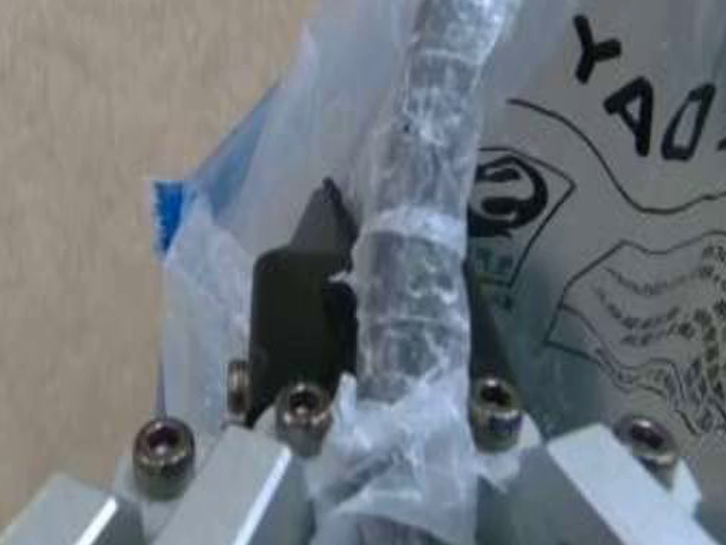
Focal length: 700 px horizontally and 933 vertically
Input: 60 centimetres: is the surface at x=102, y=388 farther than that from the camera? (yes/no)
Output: no
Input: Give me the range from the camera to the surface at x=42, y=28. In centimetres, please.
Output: 45.4 centimetres
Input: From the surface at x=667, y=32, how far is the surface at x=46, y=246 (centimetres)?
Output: 35.2 centimetres
